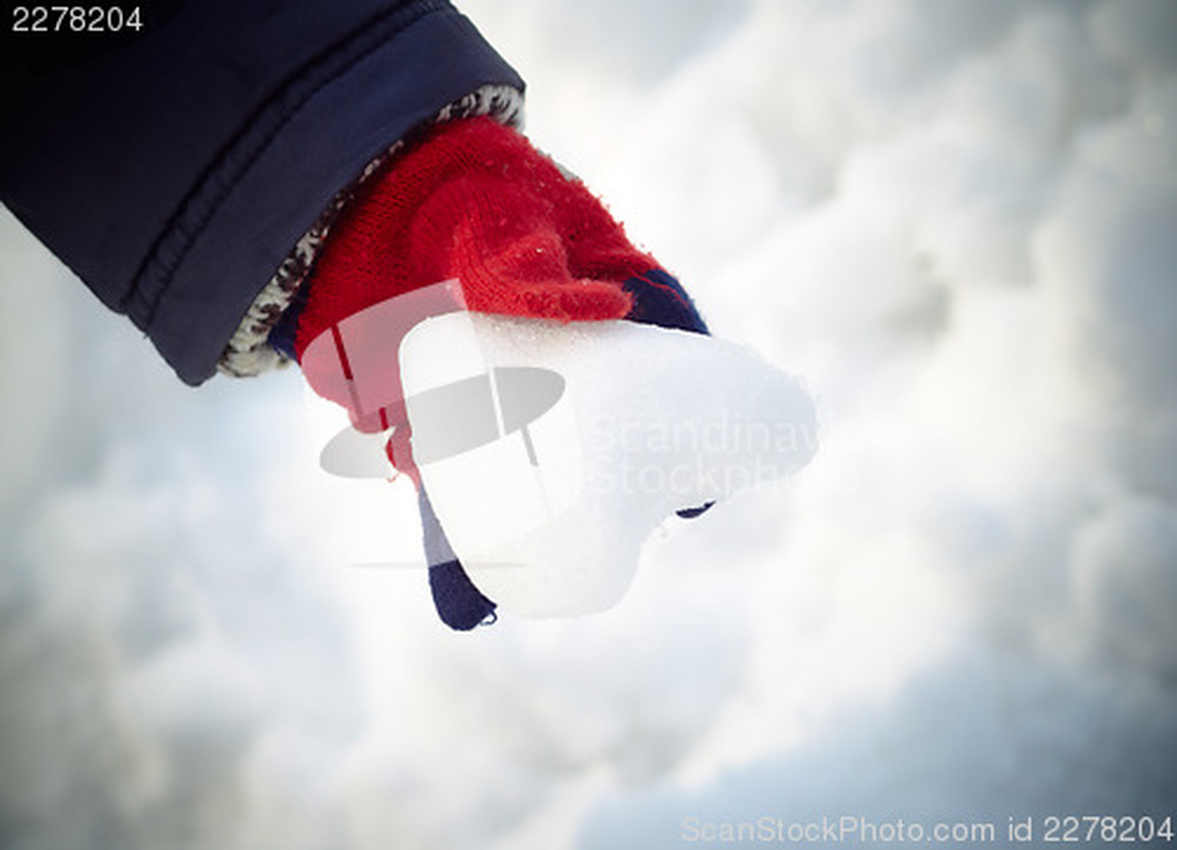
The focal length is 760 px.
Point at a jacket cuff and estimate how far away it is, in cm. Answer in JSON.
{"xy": [304, 253], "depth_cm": 23.1}
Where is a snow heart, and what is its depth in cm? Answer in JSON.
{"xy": [584, 446], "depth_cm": 19.2}
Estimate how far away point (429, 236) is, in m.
0.220
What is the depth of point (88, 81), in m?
0.223
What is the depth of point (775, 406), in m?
0.211
